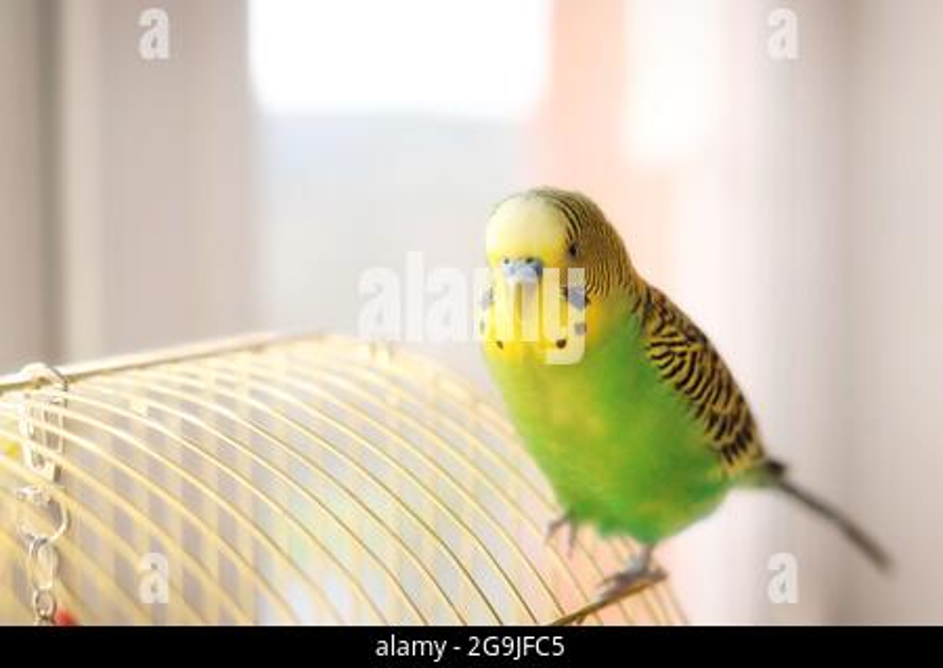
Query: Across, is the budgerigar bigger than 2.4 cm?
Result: Yes
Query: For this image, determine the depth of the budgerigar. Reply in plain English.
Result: Approximately 47.2 cm.
